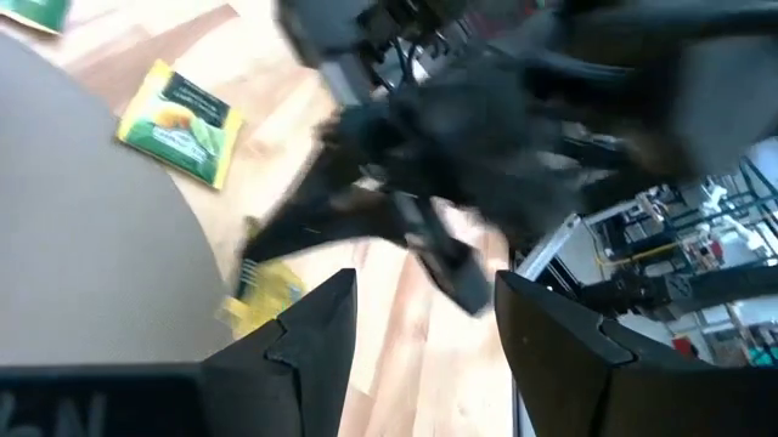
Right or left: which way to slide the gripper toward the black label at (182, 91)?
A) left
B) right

A) left

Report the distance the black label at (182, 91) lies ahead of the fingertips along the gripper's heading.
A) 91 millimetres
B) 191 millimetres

B) 191 millimetres

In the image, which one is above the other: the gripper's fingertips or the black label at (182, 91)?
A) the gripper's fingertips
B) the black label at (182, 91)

B) the black label at (182, 91)

